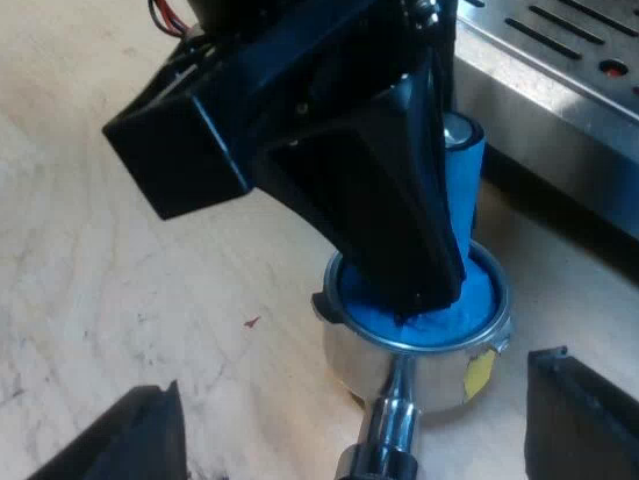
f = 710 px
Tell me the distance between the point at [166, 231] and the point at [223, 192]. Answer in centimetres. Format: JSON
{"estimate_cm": 16.8}
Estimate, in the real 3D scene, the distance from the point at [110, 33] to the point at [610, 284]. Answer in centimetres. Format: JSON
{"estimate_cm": 28.4}
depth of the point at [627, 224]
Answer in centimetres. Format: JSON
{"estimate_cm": 25.5}
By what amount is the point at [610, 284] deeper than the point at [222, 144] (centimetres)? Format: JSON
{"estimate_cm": 14.5}
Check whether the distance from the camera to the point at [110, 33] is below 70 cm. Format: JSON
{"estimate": true}
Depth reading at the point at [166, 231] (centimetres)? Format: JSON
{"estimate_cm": 29.5}
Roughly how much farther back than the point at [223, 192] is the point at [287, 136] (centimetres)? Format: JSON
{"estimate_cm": 2.0}
